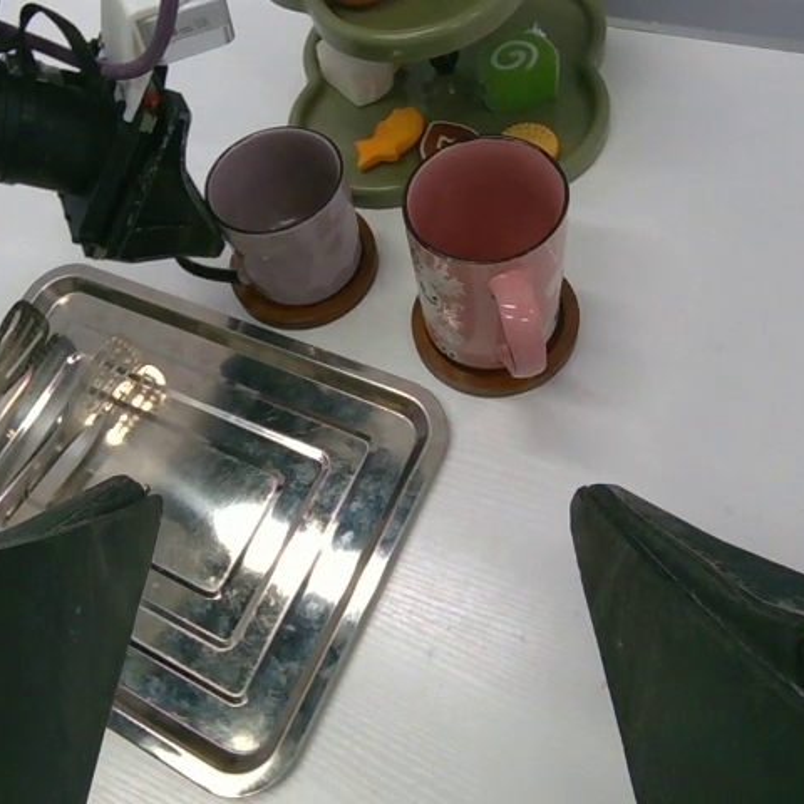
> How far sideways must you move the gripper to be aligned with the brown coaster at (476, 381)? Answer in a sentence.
The sideways correction needed to align the end effector with the brown coaster at (476, 381) is 2.6in right.
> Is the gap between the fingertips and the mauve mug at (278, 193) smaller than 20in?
Yes
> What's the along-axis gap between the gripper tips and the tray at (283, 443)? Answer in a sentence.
Only counting the approach direction, the tray at (283, 443) is forward of the fingertip plane by 7.7in.
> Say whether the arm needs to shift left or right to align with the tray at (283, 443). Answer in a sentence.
Horizontally, the tray at (283, 443) is offset from the gripper to the left.
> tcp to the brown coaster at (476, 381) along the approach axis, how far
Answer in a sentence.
The approach depth from the fingertips to the brown coaster at (476, 381) is about 8.6in.
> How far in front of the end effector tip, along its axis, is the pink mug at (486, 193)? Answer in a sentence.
The gripper's remaining advance to be level with the pink mug at (486, 193) is 10.0in.
